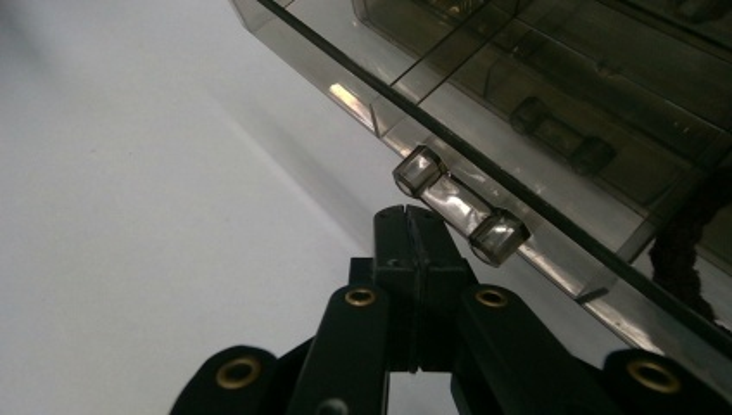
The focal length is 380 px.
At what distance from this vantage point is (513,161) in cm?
14.6

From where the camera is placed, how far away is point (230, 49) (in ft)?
0.66

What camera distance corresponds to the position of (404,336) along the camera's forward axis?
0.07 m

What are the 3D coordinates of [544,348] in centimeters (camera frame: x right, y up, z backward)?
(2.7, -2.1, -5.6)

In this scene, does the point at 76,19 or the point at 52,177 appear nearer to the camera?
the point at 52,177

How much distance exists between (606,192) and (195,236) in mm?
160

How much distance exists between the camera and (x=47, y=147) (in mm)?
201

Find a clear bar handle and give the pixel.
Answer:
[463,208]

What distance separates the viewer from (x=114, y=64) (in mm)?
217

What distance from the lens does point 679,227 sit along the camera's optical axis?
0.318 ft

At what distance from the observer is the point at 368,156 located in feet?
0.53

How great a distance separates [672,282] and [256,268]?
134 millimetres

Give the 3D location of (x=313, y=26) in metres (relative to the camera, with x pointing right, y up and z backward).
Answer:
(-0.027, 0.095, -0.197)

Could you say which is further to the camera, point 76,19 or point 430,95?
point 76,19

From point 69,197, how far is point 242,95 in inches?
3.92

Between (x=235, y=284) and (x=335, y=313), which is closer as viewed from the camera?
(x=335, y=313)

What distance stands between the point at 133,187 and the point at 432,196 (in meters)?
0.16

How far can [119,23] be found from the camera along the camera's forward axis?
23.1 centimetres
